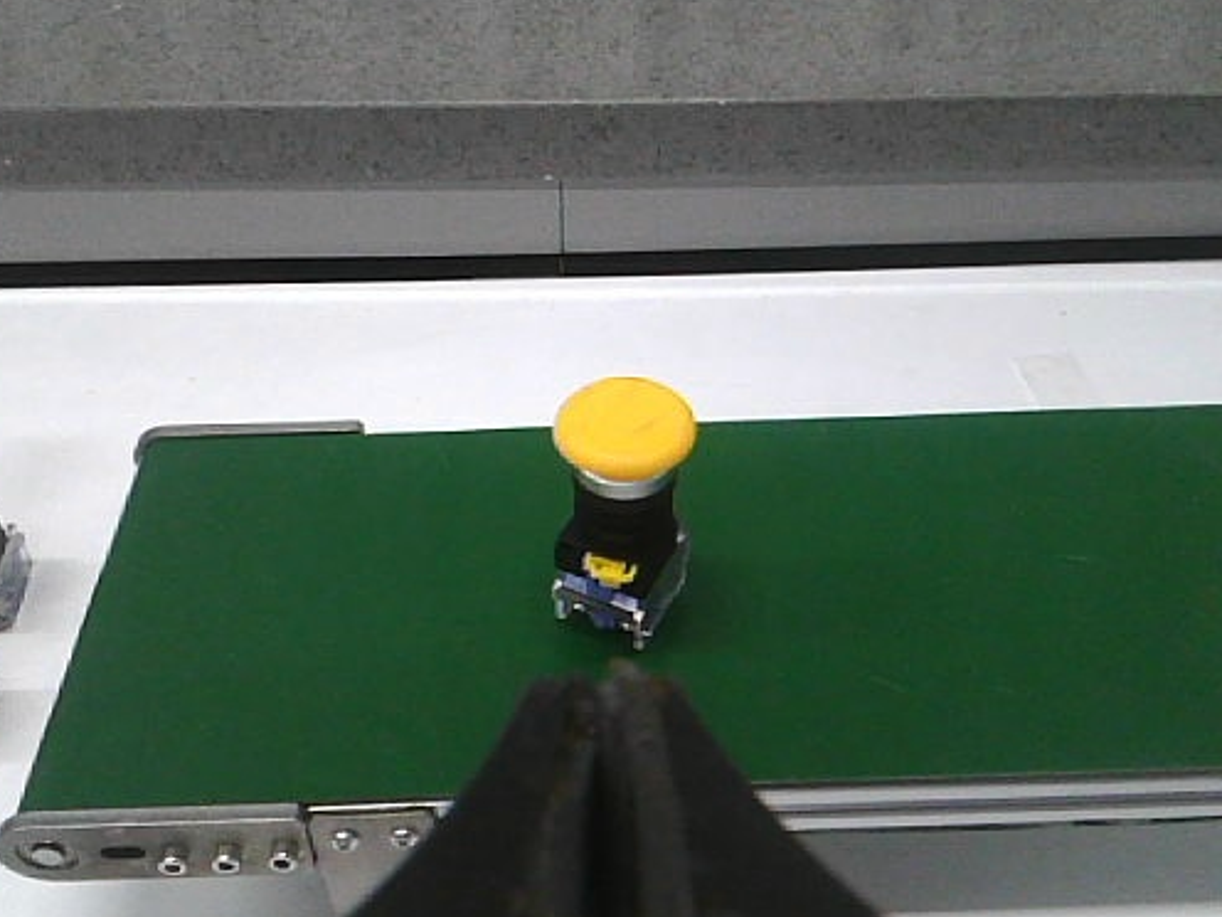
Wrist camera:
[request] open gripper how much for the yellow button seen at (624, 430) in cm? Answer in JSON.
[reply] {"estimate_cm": 3.7}
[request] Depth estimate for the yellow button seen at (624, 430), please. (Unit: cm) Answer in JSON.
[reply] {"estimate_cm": 31.9}
